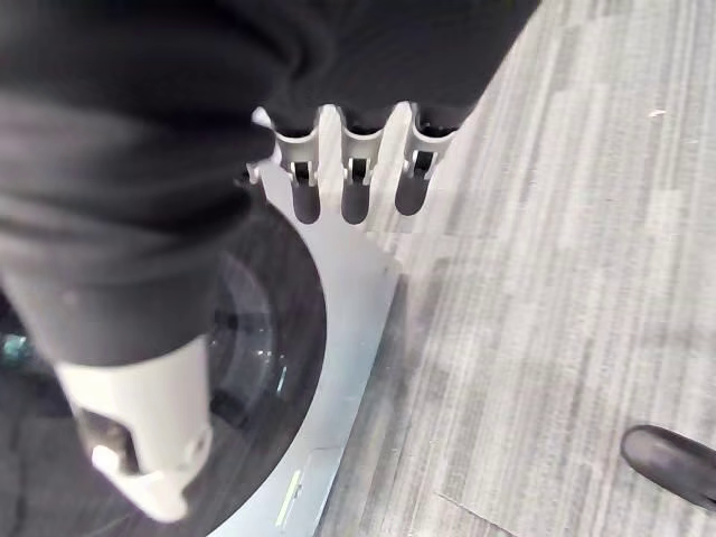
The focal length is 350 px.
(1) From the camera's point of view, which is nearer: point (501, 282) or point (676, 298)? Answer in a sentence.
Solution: Of point (676, 298) and point (501, 282), the one nearer the lens is point (676, 298).
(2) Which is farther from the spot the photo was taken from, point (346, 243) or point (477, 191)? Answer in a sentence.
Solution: Of the two, point (346, 243) and point (477, 191), the farther is point (477, 191).
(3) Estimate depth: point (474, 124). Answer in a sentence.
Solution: In this image, the depth of point (474, 124) is roughly 0.672 meters.
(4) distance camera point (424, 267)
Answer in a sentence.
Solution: Point (424, 267) sits 0.636 meters from the camera.
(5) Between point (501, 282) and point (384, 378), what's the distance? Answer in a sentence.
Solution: The real-world distance between point (501, 282) and point (384, 378) is approximately 0.255 meters.
